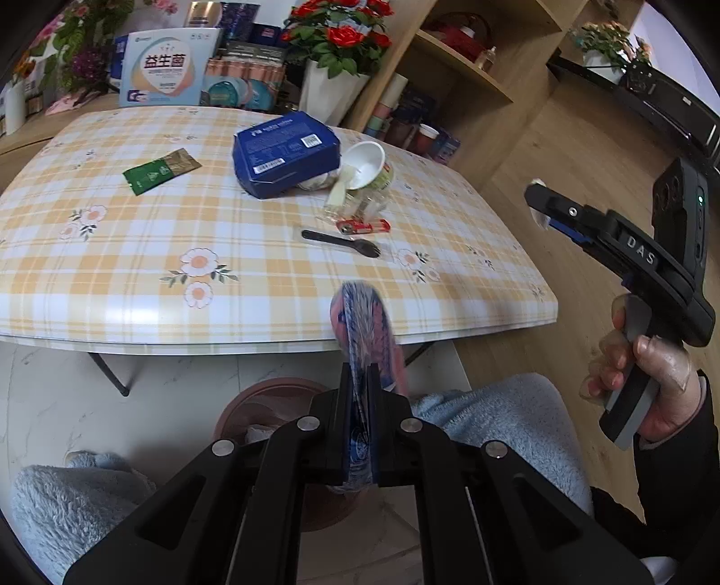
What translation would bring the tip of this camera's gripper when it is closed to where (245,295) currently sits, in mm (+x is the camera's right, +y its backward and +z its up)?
(-103, -111, 38)

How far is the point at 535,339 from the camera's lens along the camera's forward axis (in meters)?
0.732

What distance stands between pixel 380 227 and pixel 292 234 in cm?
14.0

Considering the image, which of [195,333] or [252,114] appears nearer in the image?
[195,333]

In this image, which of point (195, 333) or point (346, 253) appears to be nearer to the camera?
point (195, 333)

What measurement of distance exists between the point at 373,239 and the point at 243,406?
33.6cm

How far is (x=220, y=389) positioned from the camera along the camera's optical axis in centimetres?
61.3

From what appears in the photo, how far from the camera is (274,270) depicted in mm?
273

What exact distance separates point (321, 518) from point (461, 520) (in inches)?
16.64

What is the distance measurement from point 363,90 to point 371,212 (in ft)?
1.715

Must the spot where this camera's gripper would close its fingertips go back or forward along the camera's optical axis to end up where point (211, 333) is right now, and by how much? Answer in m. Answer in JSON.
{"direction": "forward", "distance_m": 0.086}

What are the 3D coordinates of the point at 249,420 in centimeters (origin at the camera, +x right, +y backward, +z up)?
(-22.5, -50.3, -24.9)

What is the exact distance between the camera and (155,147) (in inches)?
12.35

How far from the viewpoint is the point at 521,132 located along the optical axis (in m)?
0.719

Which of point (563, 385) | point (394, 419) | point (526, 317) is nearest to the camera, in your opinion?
point (394, 419)

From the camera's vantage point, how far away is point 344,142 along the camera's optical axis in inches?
22.75

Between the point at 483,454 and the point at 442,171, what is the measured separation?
85.8cm

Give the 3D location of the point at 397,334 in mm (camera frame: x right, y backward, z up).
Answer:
(44, -308, -39)

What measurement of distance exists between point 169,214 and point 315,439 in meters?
0.308

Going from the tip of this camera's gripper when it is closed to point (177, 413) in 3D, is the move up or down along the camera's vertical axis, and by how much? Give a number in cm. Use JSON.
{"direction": "down", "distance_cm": 24.1}

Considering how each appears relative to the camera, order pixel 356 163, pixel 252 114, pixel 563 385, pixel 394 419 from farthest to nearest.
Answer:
pixel 563 385 → pixel 252 114 → pixel 356 163 → pixel 394 419

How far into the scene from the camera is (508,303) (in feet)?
1.442

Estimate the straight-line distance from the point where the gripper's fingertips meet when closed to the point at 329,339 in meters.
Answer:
0.140

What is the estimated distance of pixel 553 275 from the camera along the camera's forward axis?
2.244ft

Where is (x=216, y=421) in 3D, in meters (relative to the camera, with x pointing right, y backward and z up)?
(-0.342, -0.561, -0.295)

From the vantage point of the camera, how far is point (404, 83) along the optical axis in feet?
1.954

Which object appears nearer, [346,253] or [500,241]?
[346,253]
